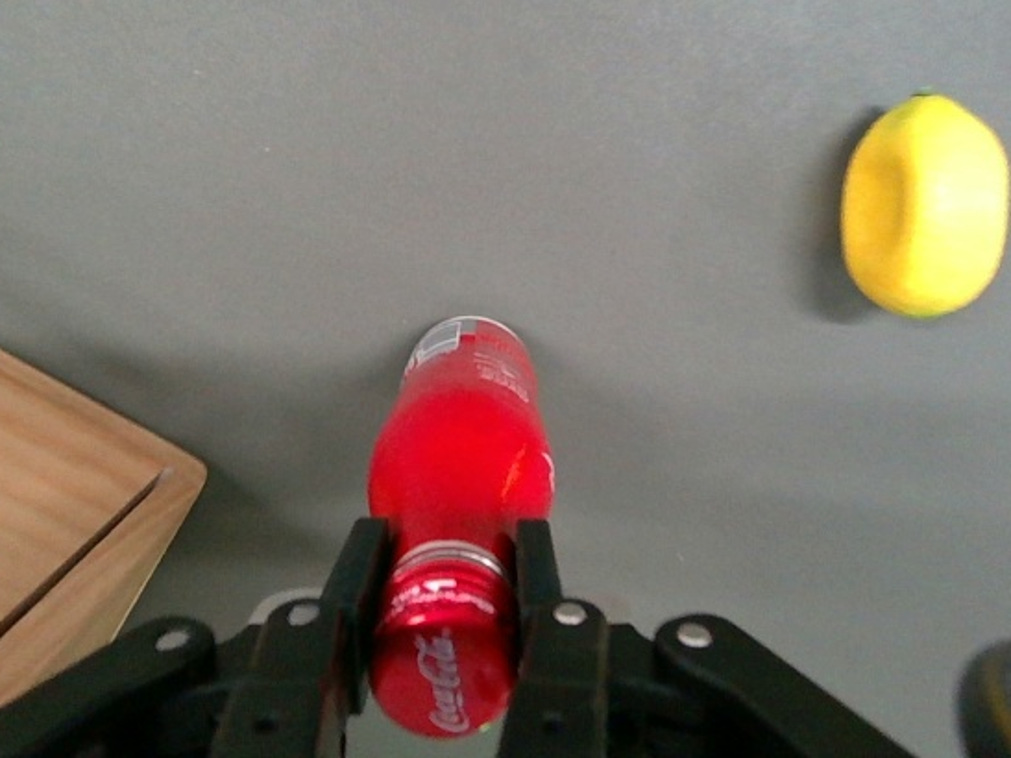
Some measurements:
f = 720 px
The estimate for the length of the yellow lemon at (926, 206) is 3.4 inches.
As the crow flies, the yellow lemon at (926, 206) to the bottle at (451, 444) is 8.0 inches.
The range from the camera to the yellow lemon at (926, 206) is 10.1 inches.
